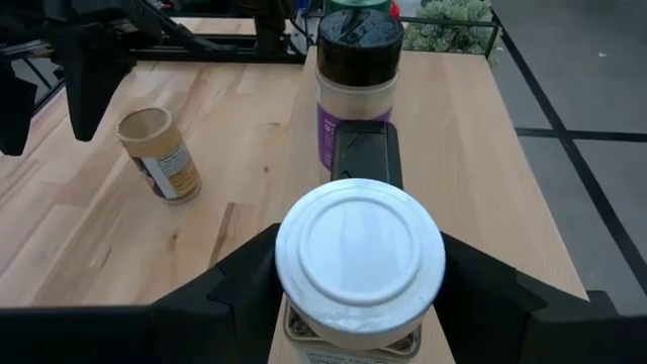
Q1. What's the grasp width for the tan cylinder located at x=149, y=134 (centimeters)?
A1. around 5.4 cm

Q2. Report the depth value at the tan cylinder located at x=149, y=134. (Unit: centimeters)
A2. around 35.7 cm

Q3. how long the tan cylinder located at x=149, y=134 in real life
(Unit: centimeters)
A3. around 11.8 cm

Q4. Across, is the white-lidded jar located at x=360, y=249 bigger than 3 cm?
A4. yep

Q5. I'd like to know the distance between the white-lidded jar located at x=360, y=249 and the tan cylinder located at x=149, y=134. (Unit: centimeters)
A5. around 34.6 cm

